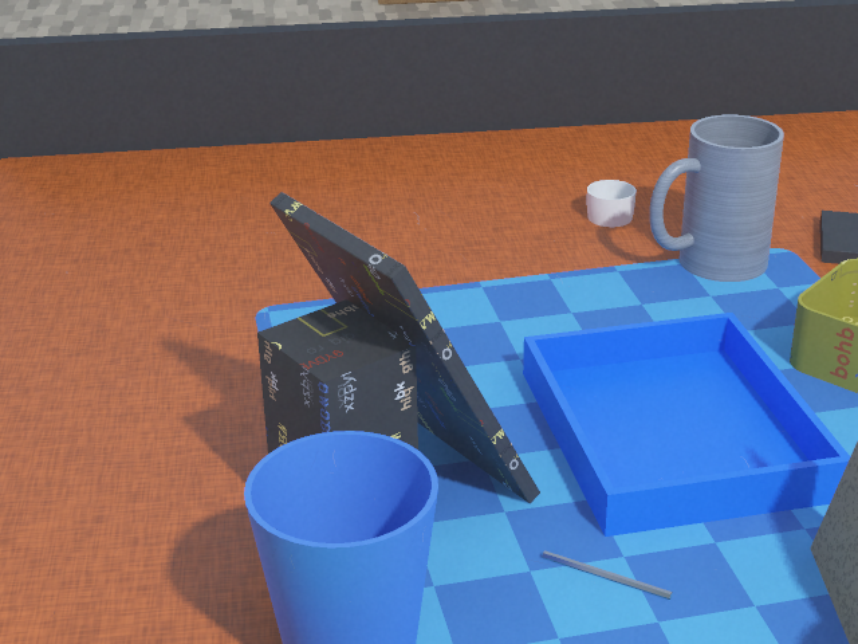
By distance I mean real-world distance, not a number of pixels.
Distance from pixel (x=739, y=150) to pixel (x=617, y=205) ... 5.7 inches
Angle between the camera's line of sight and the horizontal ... 30 deg
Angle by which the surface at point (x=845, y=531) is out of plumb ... 13 deg
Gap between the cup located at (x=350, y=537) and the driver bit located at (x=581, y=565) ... 3.6 inches
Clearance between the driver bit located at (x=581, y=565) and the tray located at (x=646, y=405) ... 1.1 inches
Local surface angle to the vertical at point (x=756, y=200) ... 0 deg
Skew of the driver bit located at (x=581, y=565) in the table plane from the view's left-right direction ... 29 deg
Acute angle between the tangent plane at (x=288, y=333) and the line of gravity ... 90 deg
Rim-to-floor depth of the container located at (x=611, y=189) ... 0.9 inches
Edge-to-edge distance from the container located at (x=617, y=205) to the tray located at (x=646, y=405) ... 7.7 inches
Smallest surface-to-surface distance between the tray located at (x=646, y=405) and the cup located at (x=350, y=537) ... 5.0 inches
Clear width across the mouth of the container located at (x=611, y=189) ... 1.4 inches
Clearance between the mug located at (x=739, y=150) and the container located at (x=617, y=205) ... 2.3 inches
